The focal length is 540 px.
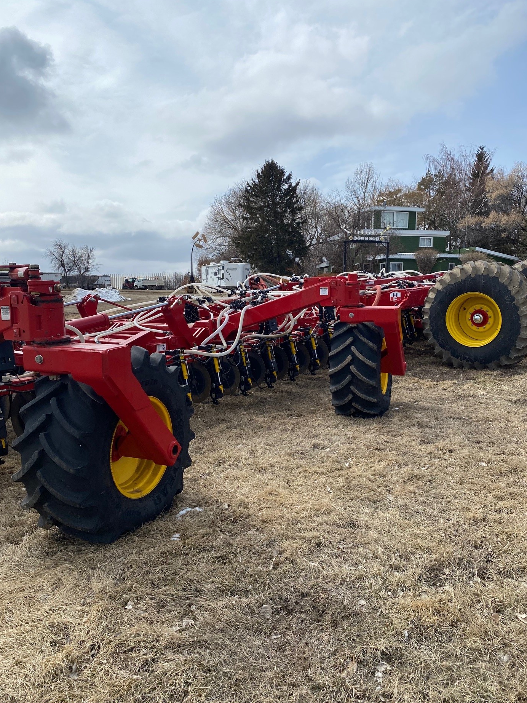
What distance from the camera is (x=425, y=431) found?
470 centimetres

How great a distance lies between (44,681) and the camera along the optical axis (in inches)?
77.1

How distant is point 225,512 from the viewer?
10.7 ft

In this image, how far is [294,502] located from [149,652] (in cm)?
141

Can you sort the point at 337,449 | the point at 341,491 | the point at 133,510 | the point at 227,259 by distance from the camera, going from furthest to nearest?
the point at 227,259 → the point at 337,449 → the point at 341,491 → the point at 133,510

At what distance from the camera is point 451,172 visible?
43.5 meters

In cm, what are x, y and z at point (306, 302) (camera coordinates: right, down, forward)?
(43, -48, 533)

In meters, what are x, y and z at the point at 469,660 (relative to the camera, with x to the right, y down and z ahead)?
(0.77, 1.15, 2.01)

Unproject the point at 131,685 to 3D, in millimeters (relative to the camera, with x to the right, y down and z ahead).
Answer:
(-468, 1180, 1928)

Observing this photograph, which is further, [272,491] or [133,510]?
[272,491]

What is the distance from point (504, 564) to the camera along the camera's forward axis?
2.58 metres

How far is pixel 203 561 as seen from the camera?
270 cm

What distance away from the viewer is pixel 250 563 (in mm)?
2676

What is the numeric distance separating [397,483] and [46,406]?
7.40 feet

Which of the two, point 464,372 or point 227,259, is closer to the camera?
point 464,372

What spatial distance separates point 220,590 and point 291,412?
128 inches

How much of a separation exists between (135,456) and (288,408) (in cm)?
299

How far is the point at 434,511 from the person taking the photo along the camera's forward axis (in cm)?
316

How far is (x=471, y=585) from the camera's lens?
2436mm

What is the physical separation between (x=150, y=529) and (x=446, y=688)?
170 centimetres

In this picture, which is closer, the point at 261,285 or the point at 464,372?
the point at 464,372

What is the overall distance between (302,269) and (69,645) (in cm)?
3547

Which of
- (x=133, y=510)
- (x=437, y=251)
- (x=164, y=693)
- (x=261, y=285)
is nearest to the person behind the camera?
(x=164, y=693)
